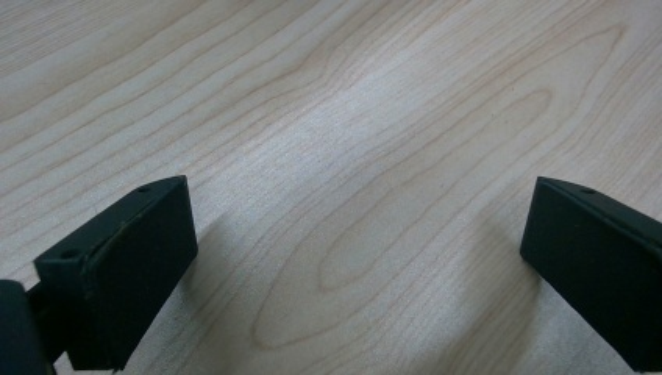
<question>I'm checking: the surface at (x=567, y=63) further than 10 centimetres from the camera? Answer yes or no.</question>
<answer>Yes</answer>
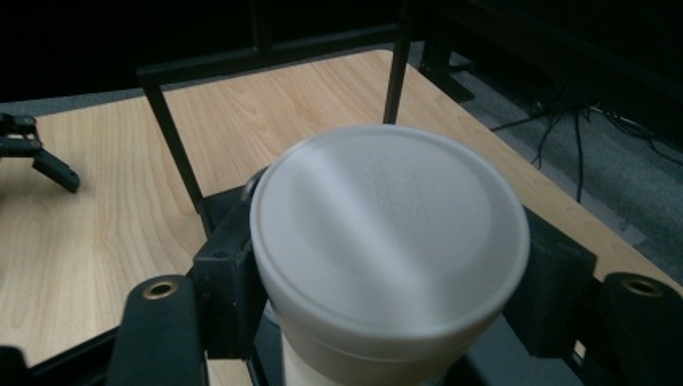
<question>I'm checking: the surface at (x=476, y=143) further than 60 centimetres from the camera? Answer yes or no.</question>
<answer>No</answer>
